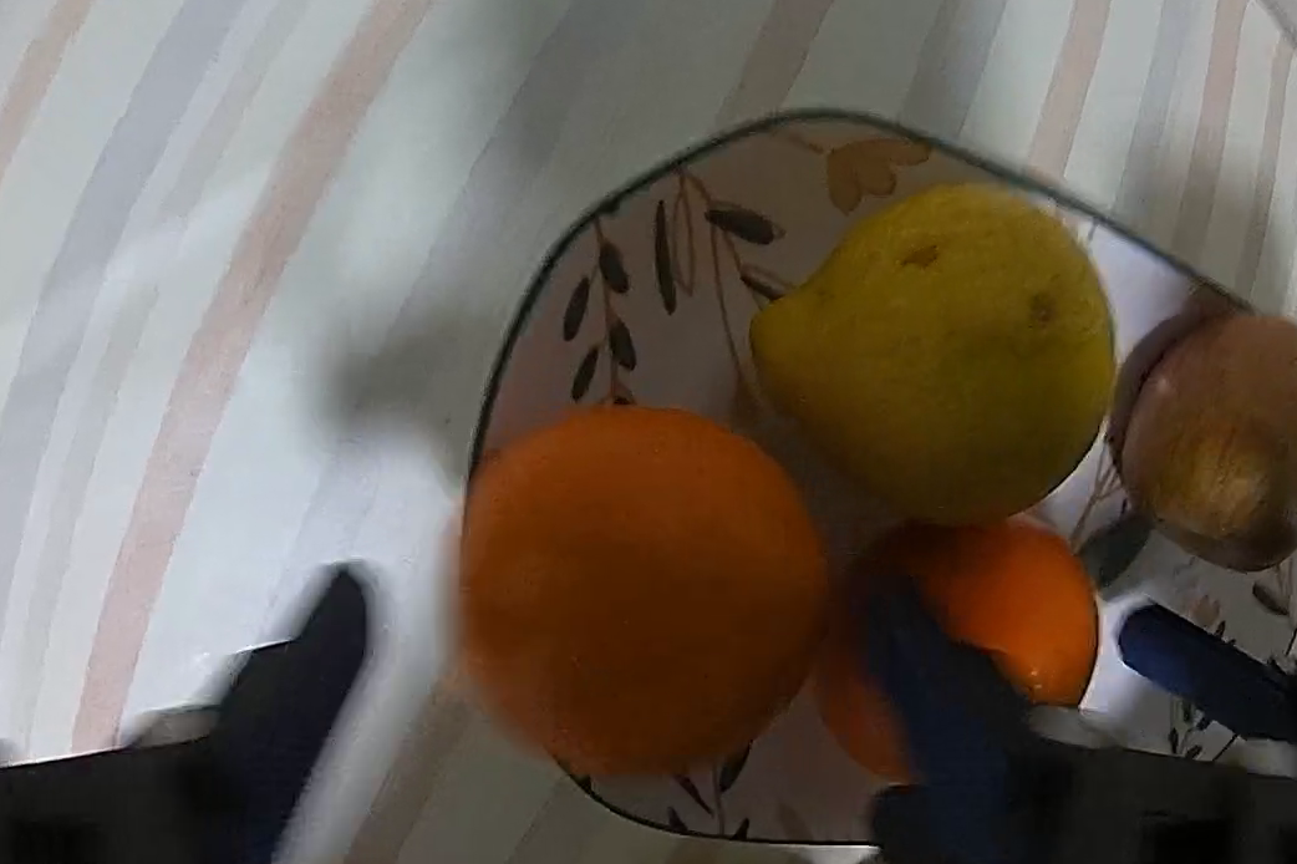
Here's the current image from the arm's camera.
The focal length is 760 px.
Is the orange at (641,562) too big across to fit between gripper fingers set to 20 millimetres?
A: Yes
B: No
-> A
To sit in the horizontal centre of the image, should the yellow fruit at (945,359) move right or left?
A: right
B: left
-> B
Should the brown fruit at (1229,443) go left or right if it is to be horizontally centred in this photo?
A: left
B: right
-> A
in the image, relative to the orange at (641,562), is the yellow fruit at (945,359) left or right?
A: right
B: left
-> A
